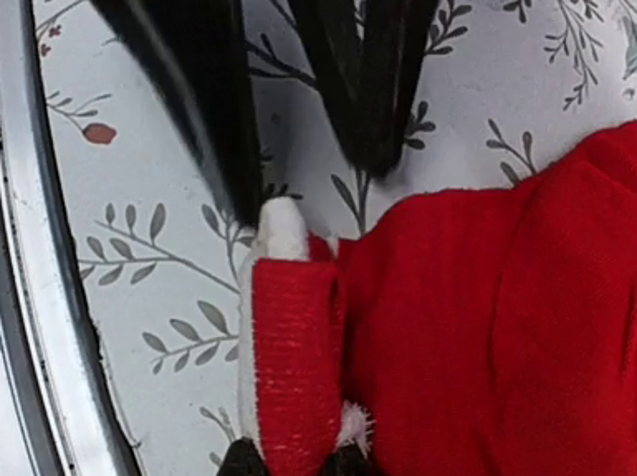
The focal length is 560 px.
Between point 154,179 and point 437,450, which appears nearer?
point 437,450

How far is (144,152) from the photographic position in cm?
12.8

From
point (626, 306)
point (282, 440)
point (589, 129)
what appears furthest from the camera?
point (589, 129)

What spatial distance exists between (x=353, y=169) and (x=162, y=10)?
71 millimetres

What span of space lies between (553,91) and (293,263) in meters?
0.096

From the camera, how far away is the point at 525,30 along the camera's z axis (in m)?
0.149

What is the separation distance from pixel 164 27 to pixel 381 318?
6.8 cm

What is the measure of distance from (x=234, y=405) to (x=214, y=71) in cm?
6.8

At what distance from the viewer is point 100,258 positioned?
0.120 meters

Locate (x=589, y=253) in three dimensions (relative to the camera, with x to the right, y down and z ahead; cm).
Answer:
(6.0, 0.5, 11.6)

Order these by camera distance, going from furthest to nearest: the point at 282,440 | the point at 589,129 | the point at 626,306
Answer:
the point at 589,129 > the point at 626,306 > the point at 282,440

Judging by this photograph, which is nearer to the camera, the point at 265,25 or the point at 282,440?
the point at 282,440

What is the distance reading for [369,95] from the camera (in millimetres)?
106

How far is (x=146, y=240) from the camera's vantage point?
0.400 feet

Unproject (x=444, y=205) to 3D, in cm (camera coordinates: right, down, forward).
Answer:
(2.7, -0.7, 12.0)

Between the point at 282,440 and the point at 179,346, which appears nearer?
the point at 282,440

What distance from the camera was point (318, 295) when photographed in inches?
3.63

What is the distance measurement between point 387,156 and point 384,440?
5.5cm

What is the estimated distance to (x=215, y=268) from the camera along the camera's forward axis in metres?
0.121

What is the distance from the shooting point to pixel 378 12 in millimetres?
95

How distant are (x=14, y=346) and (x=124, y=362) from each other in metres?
0.027

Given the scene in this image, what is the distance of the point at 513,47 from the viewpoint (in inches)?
5.77

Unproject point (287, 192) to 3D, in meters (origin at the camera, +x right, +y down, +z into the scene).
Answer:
(-0.007, -0.010, 0.128)
